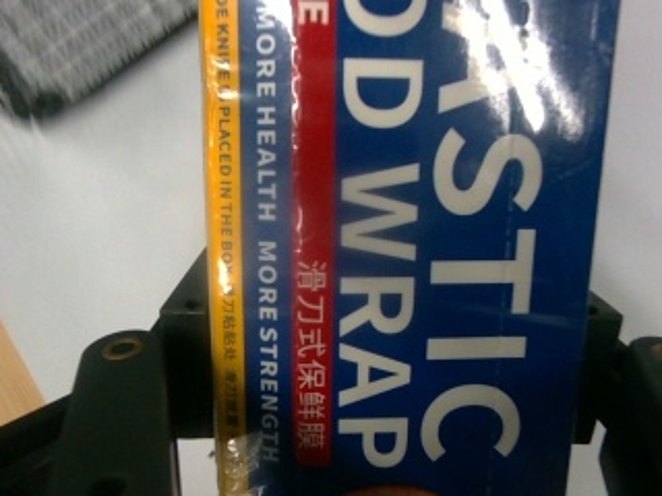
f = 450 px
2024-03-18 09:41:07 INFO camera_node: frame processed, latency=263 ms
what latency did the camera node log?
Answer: 263 ms
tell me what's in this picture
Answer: a mostly blue box of plastic food wrap with red and yellow stripes is between two black gripper fingers, over a white surface.
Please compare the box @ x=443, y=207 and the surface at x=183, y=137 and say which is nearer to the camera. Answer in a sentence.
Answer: It's the box @ x=443, y=207.
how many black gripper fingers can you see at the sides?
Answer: there are two, one on each side.
